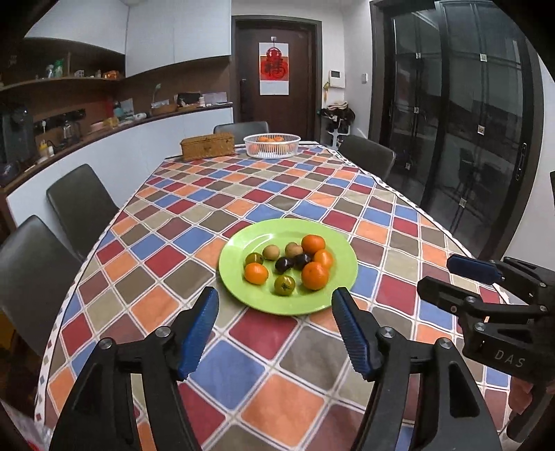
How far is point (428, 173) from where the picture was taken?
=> 122.4 cm
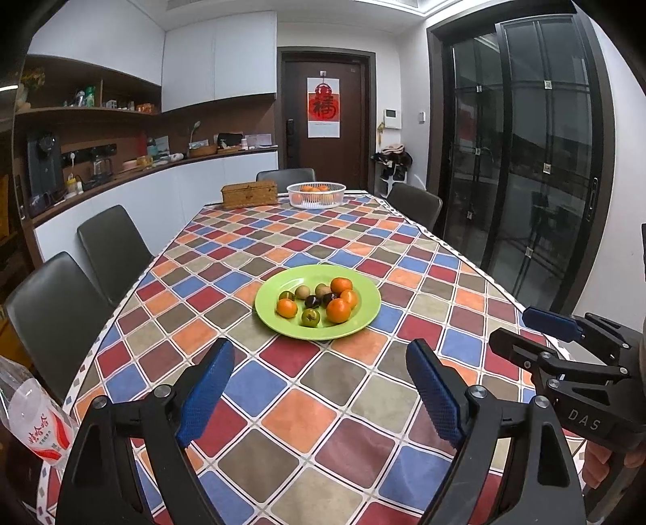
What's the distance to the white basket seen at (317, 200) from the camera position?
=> 98.8 cm
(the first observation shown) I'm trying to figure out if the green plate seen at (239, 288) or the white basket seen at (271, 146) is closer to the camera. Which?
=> The green plate
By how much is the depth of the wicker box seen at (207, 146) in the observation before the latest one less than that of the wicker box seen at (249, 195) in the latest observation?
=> 14.9 cm
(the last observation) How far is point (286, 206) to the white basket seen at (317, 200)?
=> 15.1 cm
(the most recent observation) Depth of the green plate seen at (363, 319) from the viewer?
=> 38.1 cm
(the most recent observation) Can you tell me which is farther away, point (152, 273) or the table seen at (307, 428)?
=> Point (152, 273)
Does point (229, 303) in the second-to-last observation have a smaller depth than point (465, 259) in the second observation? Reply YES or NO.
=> YES
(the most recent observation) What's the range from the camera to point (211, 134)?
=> 188.3 cm
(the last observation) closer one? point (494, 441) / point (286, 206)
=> Point (494, 441)
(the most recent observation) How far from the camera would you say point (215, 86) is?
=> 145.7 cm
